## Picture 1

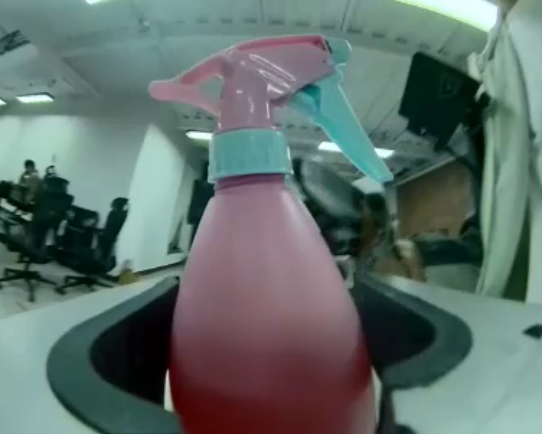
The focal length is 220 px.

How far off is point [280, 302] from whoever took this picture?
3.3 inches
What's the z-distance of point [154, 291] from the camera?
3.6 inches
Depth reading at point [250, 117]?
3.8 inches
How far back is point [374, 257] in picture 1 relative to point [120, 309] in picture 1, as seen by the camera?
5.2 inches
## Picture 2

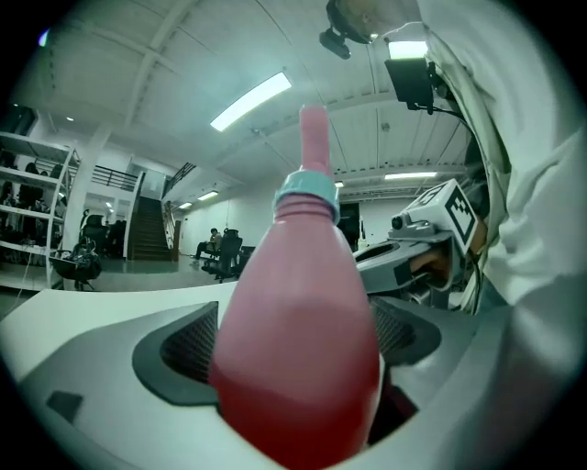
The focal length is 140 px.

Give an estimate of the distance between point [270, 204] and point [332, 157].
71.0 inches
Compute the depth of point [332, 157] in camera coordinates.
106.6 inches
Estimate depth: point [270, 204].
131.6 inches
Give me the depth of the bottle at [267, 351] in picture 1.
3.1 inches
